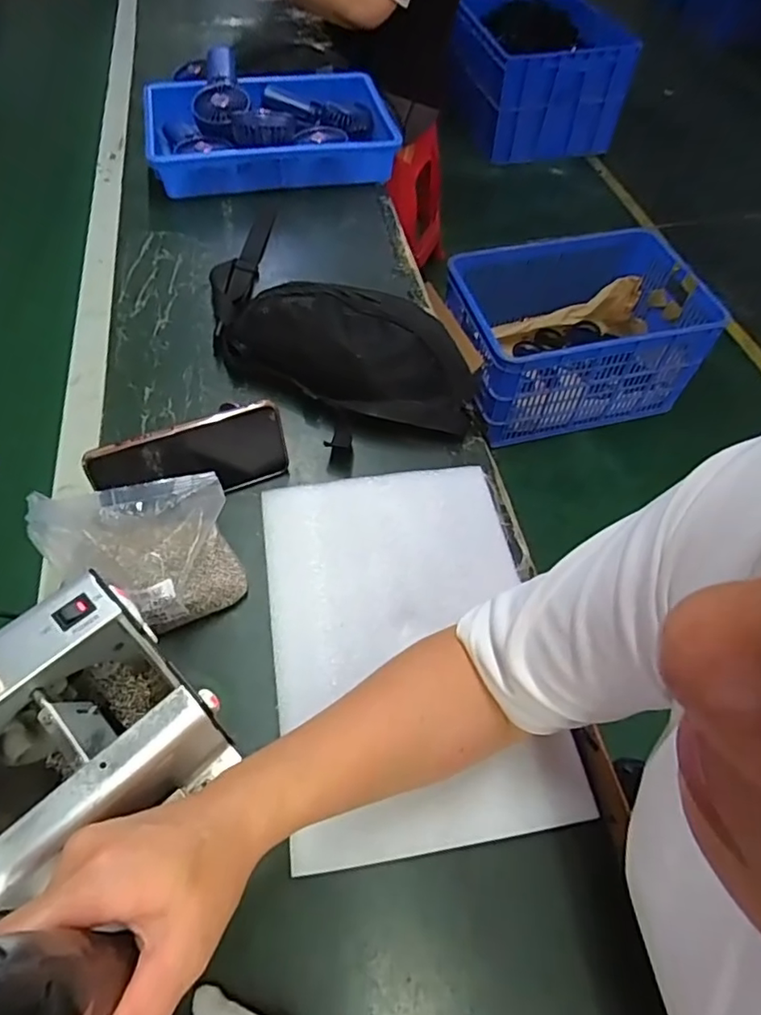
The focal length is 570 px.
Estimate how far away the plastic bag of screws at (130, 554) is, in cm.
44.9
